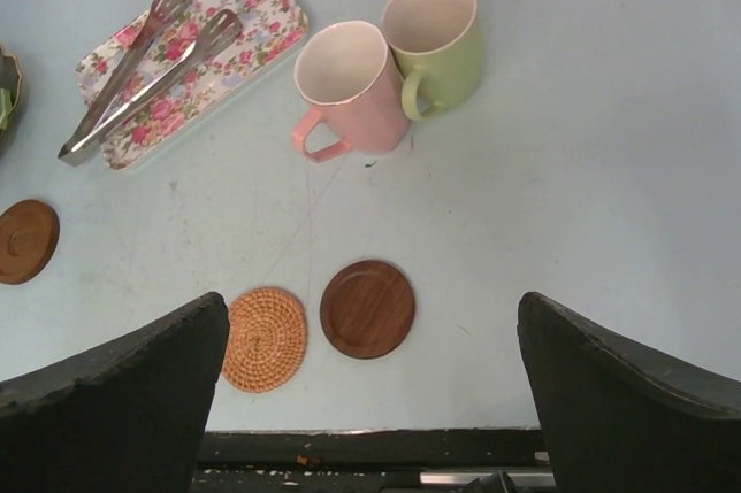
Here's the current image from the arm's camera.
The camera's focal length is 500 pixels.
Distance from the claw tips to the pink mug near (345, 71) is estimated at 34 centimetres.
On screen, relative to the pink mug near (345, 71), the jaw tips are lower.
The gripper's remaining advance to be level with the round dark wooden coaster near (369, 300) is 17 centimetres.
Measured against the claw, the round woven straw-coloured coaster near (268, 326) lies left.
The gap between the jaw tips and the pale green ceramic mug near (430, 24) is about 37 centimetres.
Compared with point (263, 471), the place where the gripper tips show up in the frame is higher.
